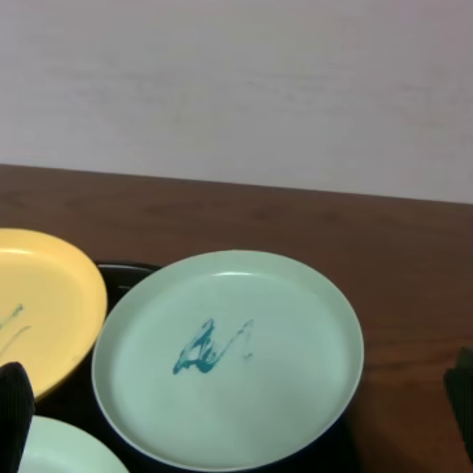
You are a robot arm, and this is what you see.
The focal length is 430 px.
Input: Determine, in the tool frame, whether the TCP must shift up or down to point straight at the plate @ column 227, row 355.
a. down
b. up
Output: a
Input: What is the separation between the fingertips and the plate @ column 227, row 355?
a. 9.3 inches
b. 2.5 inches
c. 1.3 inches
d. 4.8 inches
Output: a
